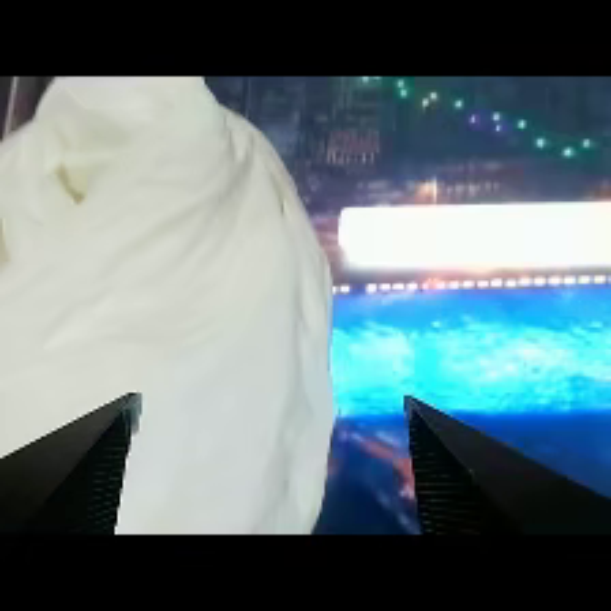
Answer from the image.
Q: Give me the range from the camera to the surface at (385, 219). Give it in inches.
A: Roughly 17.3 in from the viewpoint.
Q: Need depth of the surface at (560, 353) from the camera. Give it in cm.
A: 40.2 cm from the camera.
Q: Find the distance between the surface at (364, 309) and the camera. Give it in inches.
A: Roughly 17.0 in from the viewpoint.
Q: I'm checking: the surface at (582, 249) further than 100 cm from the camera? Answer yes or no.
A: No.
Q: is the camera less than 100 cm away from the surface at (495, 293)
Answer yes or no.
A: Yes.
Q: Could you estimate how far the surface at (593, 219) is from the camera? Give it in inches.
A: 16.3 in.
